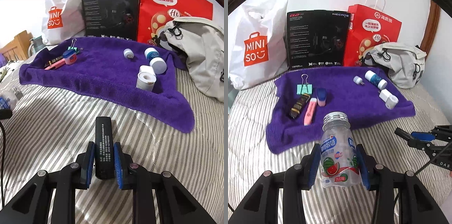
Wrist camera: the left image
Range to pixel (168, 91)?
roughly 14.3 centimeters
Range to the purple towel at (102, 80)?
roughly 14.6 centimeters
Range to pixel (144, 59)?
roughly 24.6 centimeters
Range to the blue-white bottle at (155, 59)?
roughly 19.0 centimeters
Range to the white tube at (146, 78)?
roughly 16.0 centimeters
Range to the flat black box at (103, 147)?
roughly 11.3 centimeters
